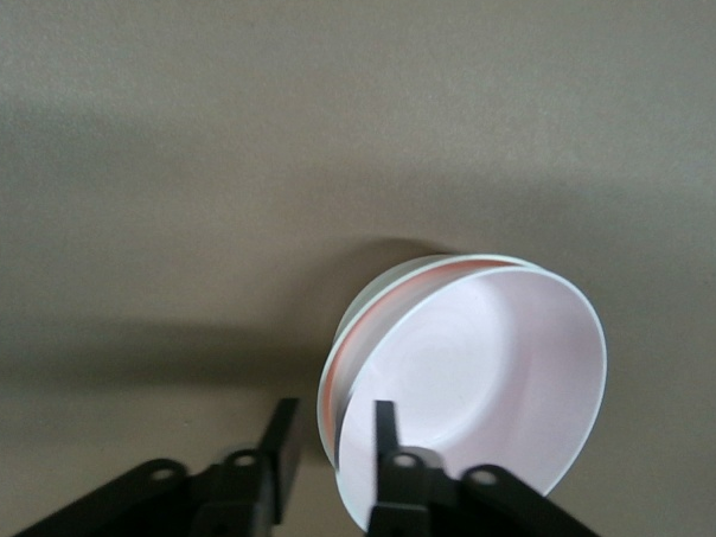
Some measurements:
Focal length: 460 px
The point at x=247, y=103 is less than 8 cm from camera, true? no
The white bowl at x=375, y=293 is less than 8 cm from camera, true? no
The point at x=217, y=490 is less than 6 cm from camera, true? no
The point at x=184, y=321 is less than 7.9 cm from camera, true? no
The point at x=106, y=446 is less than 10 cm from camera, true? no
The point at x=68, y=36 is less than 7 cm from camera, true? no
